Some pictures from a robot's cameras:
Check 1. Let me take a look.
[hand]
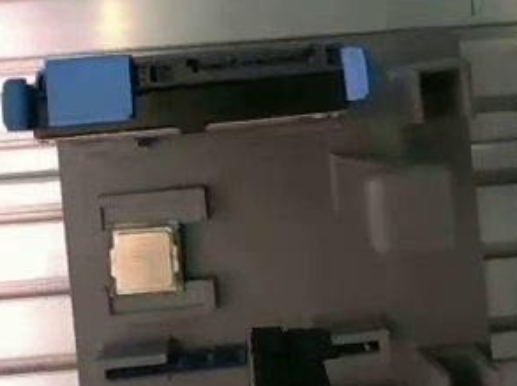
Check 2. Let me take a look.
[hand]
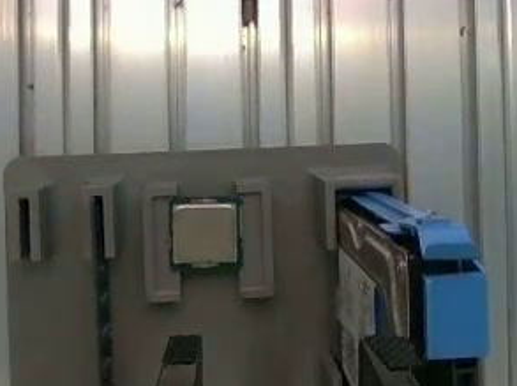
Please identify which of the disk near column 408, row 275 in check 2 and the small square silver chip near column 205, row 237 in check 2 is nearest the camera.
the disk
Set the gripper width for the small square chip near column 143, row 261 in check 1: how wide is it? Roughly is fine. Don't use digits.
three centimetres
